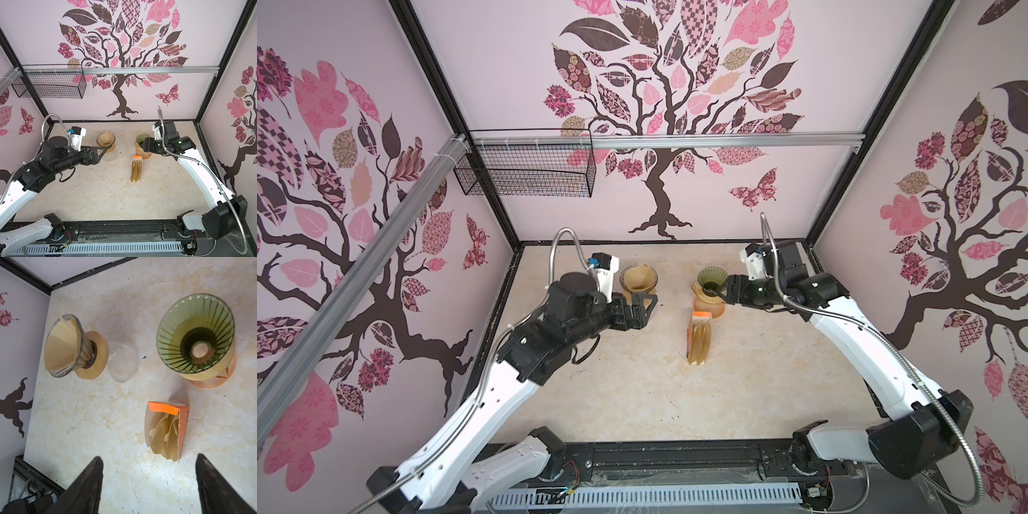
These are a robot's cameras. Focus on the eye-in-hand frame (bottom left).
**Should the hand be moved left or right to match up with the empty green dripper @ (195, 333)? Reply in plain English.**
To bring the tool in line with the empty green dripper @ (195, 333), nudge it right.

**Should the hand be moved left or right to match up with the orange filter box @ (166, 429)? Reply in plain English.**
To bring the tool in line with the orange filter box @ (166, 429), nudge it right.

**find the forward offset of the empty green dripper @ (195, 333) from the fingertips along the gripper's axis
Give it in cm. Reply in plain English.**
The gripper's remaining advance to be level with the empty green dripper @ (195, 333) is 17 centimeters.

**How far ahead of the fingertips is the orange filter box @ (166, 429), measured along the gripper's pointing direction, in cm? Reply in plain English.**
The approach-axis offset between the TCP and the orange filter box @ (166, 429) is 12 centimeters.

